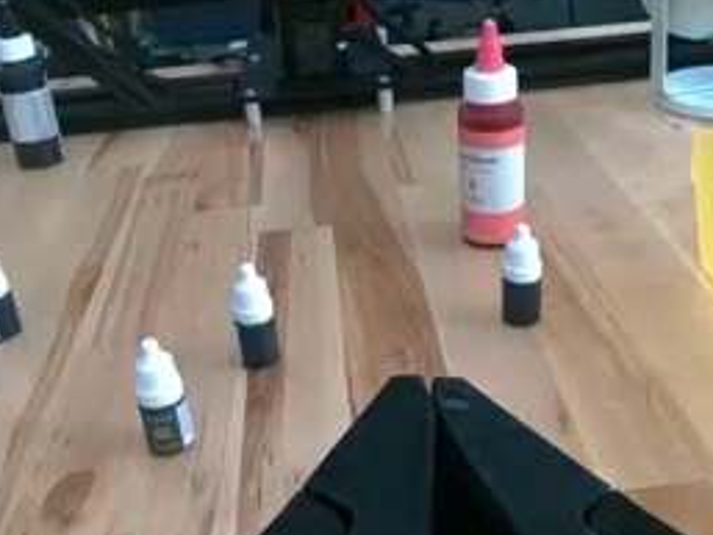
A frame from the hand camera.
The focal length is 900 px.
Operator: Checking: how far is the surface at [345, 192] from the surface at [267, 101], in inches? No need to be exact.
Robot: 7 in
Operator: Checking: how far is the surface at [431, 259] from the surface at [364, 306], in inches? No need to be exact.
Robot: 2 in
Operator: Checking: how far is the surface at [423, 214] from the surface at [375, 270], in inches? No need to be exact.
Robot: 3 in
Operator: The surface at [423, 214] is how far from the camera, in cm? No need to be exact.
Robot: 54 cm
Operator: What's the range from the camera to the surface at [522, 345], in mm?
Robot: 412 mm
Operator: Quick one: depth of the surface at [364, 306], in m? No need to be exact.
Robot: 0.45 m
